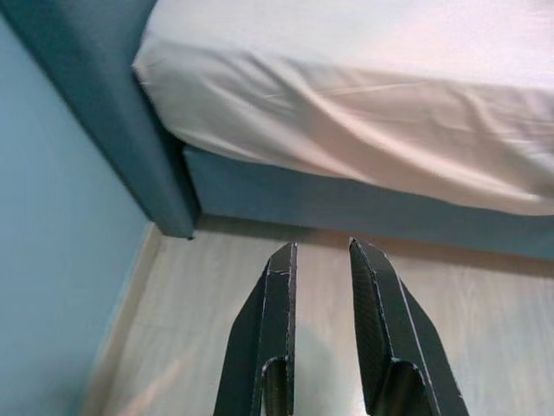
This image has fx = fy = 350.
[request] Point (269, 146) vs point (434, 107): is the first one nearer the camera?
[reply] No.
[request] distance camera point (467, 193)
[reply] The camera is 51.0 centimetres from point (467, 193).
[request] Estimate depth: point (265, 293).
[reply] I'd say 8.4 centimetres.
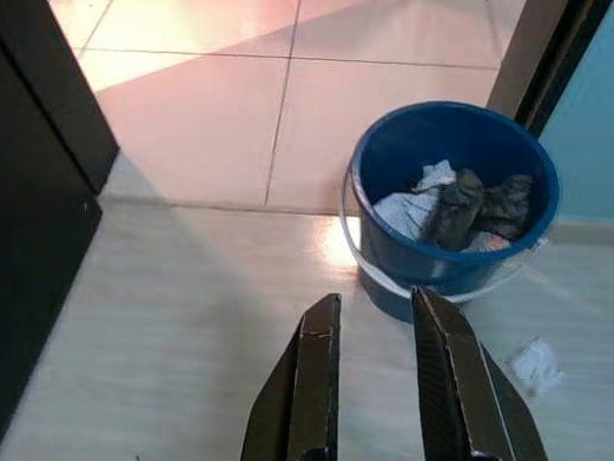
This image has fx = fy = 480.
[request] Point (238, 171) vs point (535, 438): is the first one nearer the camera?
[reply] No.
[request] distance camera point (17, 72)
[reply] The camera is 69.4 centimetres from point (17, 72).
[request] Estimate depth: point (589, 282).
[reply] I'd say 85.3 centimetres.
